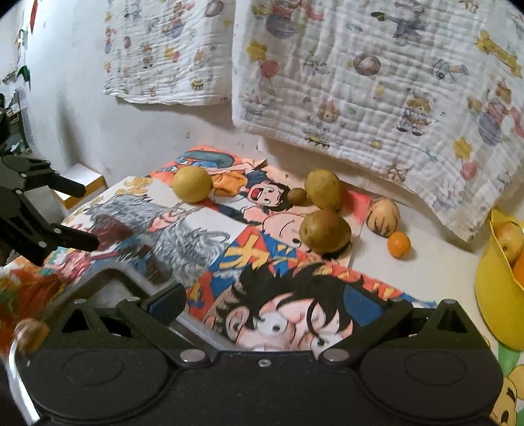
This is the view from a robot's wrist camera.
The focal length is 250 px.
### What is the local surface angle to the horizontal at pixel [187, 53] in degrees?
84

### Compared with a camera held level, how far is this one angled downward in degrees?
38

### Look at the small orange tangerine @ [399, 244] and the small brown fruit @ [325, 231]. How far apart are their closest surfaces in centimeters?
6

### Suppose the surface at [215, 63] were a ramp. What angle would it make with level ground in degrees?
88

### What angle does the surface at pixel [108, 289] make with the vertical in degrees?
88

